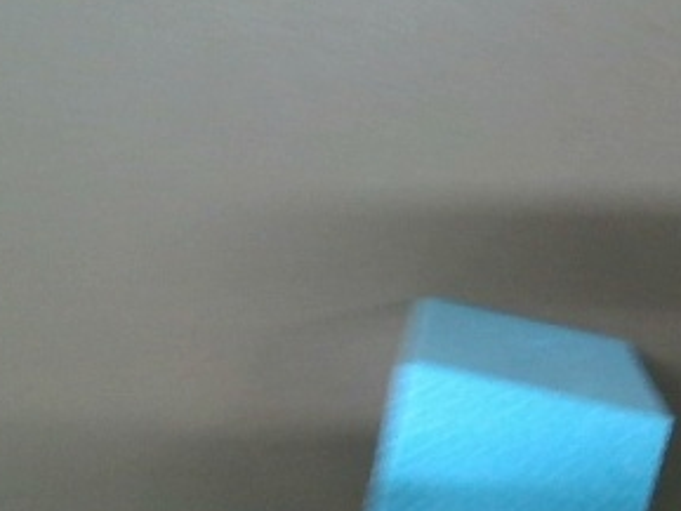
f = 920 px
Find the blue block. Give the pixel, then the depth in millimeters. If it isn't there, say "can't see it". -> (510,481), 185mm
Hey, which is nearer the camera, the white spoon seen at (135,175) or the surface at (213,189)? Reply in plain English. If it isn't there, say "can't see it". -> can't see it
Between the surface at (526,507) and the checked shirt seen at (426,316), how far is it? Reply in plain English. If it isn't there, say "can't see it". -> can't see it
